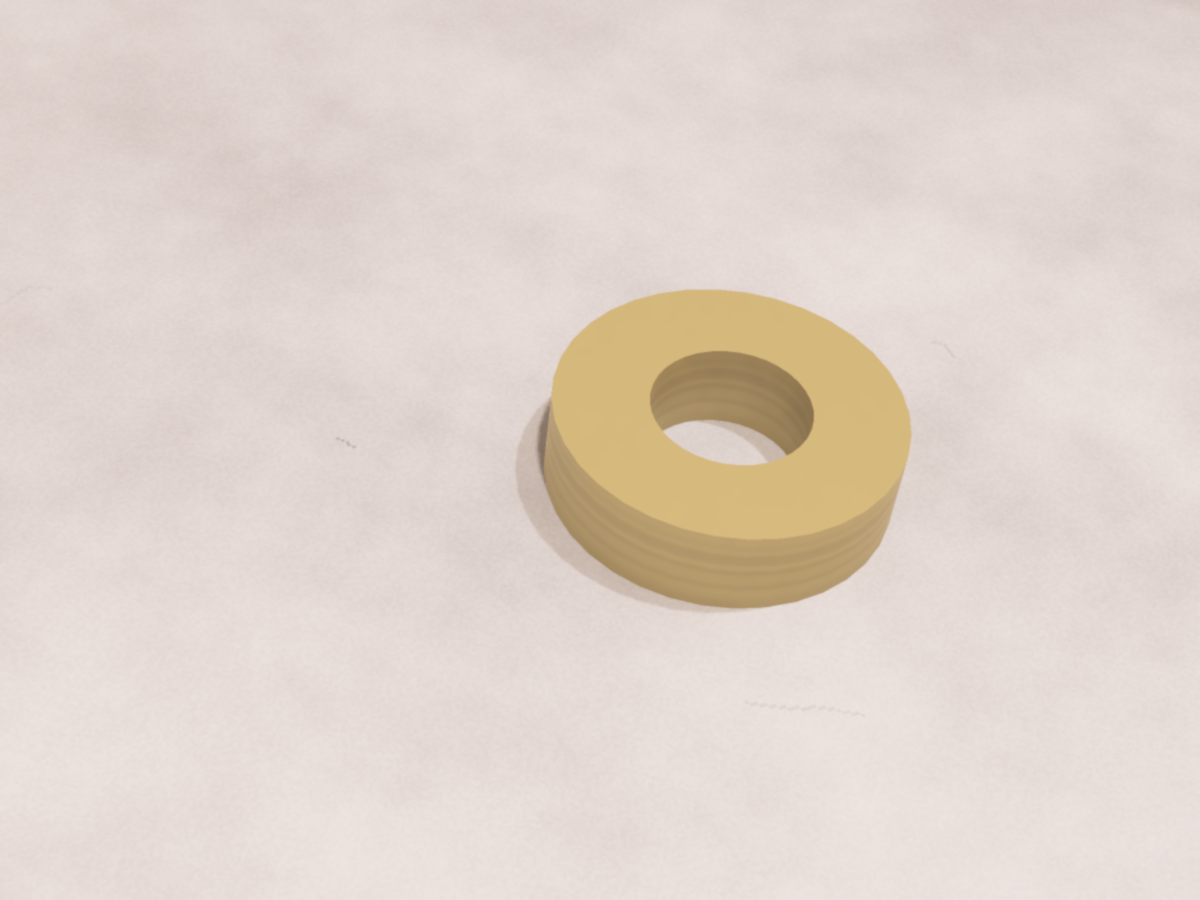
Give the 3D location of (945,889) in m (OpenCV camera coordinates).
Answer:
(0.058, 0.073, 0.335)

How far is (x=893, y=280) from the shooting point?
1.477 feet

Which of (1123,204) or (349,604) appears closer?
(349,604)

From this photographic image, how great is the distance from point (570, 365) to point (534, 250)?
0.062 m

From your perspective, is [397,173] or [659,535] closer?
[659,535]

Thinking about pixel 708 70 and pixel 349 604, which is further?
pixel 708 70

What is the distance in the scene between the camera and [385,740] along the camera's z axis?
346 millimetres

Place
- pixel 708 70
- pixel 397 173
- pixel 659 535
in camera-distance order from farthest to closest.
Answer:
pixel 708 70, pixel 397 173, pixel 659 535

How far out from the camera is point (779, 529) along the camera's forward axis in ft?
1.196

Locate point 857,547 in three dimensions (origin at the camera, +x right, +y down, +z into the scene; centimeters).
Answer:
(4.9, 1.8, 37.8)

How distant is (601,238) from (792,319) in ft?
0.203

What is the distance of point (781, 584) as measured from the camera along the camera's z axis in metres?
0.373

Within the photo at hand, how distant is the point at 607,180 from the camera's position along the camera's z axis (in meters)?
0.466

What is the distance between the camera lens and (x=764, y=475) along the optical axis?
0.374m

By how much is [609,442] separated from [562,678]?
4.6cm

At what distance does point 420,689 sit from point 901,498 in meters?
0.108

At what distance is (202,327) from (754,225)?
0.128 meters

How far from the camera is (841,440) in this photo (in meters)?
0.383

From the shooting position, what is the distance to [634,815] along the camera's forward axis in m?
0.340

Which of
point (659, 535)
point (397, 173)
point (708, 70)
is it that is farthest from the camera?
point (708, 70)

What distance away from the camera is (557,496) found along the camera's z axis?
0.385m

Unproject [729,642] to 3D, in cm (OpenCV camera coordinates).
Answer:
(2.4, 3.5, 36.9)

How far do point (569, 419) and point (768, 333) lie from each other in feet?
0.162
